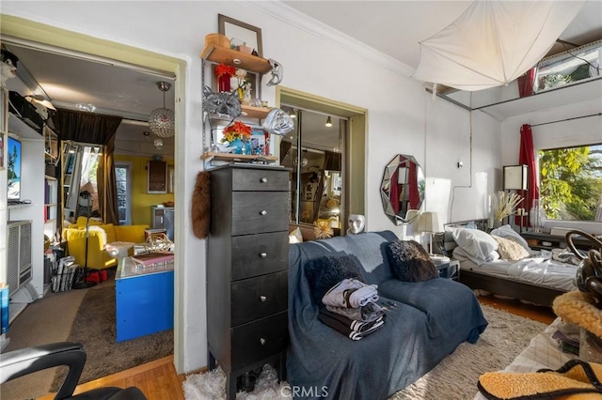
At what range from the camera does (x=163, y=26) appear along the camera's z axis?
5.91 feet

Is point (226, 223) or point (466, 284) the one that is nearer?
point (226, 223)

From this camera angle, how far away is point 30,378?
1864 mm

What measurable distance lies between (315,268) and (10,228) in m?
3.14

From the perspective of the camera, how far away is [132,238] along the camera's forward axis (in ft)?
16.6

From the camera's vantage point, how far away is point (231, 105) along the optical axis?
1.84 m

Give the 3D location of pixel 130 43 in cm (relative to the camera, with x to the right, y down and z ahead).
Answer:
(-107, -98, 170)

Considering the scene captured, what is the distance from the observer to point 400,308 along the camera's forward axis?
1928mm

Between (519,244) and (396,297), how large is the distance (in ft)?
8.93

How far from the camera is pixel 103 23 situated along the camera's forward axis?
163 cm

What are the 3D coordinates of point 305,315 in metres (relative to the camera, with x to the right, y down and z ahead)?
(0.03, 0.77, 1.79)

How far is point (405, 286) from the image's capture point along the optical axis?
2301 mm

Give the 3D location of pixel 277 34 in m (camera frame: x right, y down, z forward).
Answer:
(-0.19, -1.40, 2.29)

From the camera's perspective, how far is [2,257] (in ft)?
7.46

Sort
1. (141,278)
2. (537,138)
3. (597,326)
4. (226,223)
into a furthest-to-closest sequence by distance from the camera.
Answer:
(537,138), (141,278), (226,223), (597,326)

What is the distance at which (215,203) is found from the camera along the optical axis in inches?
69.3

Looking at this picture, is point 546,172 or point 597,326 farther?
point 546,172

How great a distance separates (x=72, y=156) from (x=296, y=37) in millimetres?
4900

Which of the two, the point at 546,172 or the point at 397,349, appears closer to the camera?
the point at 397,349

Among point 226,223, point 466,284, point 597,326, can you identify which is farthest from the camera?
point 466,284

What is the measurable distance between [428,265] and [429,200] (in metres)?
1.45

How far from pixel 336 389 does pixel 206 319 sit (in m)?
1.03

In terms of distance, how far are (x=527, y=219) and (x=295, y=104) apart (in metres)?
4.80
